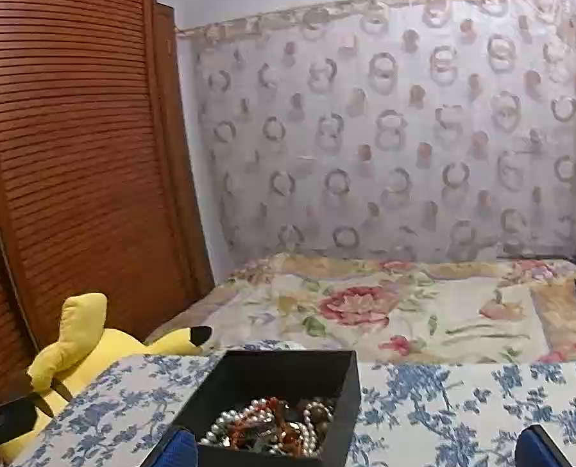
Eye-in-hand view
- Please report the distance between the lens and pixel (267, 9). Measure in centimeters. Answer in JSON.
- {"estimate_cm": 208.6}
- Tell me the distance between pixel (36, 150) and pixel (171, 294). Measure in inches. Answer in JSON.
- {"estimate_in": 28.7}
